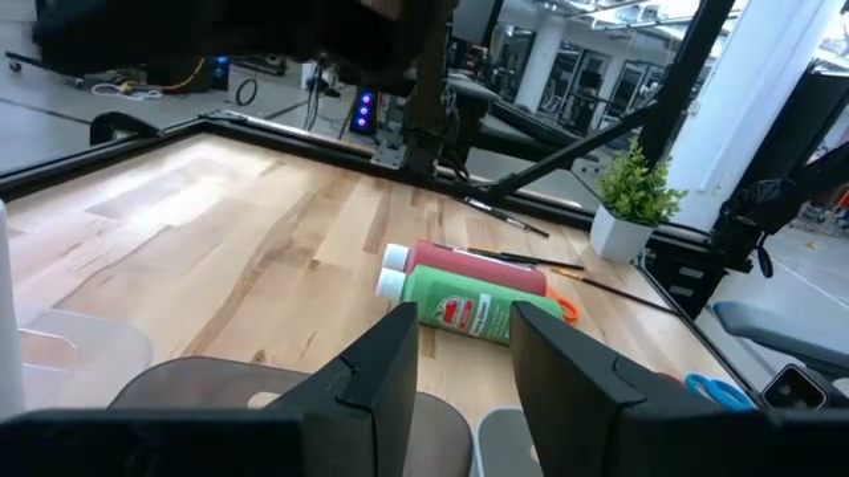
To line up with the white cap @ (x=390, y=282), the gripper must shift left.
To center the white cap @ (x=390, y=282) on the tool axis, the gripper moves 4 centimetres to the left and 10 centimetres down.
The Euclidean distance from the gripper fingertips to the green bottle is 26 centimetres.
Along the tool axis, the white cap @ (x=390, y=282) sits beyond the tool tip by 24 centimetres.
